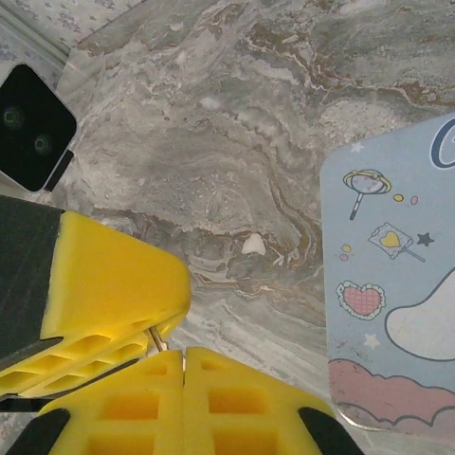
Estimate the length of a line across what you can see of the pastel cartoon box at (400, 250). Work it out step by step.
True span ≈ 12.6 cm
Edge pixels: (400, 130), (400, 431)
Span in pixels = 431 - 130 = 301 px
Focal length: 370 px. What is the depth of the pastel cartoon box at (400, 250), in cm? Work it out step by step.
Depth = focal length × true span / span in pixels = 370 × 12.6 / 301 = 15.5 cm
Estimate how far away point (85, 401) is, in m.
0.067
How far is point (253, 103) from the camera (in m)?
0.350
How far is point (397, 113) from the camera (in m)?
0.253
